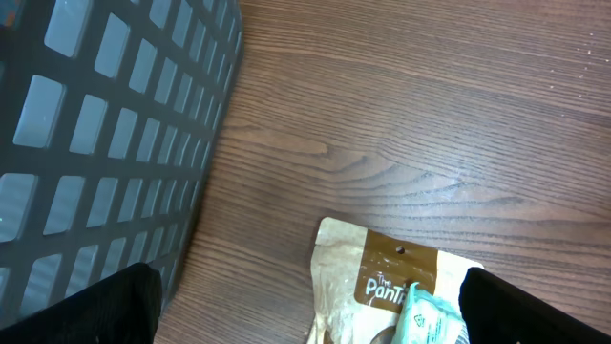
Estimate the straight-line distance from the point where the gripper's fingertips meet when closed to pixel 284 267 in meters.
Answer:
0.22

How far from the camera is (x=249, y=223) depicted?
315 mm

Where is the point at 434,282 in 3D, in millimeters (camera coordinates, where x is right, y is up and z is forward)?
(114, -97, 274)

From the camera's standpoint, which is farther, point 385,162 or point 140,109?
point 385,162

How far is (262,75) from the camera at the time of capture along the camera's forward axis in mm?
323

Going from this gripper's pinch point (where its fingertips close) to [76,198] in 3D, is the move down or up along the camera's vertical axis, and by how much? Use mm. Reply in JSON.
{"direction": "up", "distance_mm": 22}

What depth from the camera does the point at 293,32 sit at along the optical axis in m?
0.32

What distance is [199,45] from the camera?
0.21 meters

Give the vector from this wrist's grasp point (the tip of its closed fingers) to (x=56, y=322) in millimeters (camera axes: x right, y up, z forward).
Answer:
(-49, 4, -34)

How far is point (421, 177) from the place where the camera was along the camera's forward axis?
0.970 feet

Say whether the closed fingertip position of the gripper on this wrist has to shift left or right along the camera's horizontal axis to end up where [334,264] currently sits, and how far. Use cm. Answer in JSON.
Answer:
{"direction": "right", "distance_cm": 2.7}

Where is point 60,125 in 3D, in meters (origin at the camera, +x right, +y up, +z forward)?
(-0.096, 0.018, 0.120)

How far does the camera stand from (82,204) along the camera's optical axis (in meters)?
0.14

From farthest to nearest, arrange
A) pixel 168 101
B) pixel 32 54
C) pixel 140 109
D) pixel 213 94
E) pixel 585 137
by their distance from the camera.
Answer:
pixel 585 137 → pixel 213 94 → pixel 168 101 → pixel 140 109 → pixel 32 54

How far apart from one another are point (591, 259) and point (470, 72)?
0.20 m

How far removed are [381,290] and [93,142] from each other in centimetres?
23.7

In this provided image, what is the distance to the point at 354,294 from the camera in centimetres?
26.5

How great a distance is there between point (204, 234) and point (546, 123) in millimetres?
347

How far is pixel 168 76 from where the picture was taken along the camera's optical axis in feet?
0.60

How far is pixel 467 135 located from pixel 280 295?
0.781ft

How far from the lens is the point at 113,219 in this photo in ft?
0.55

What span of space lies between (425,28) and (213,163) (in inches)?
9.98

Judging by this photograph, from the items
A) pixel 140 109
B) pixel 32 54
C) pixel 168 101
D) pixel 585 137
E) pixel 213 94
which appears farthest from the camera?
pixel 585 137

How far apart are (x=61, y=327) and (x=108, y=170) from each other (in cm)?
11.0

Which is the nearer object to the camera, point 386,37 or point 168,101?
point 168,101

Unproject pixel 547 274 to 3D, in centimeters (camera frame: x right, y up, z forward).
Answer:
(21.7, -9.1, 27.6)
